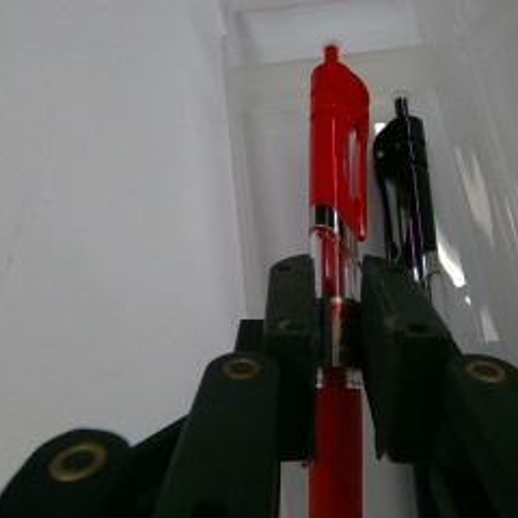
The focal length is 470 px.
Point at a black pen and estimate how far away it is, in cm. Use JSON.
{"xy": [409, 180], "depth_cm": 13.8}
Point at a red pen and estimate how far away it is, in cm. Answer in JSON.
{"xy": [339, 130], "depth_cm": 10.4}
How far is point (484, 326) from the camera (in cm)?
13.4
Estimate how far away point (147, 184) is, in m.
0.150
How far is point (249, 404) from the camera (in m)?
0.060
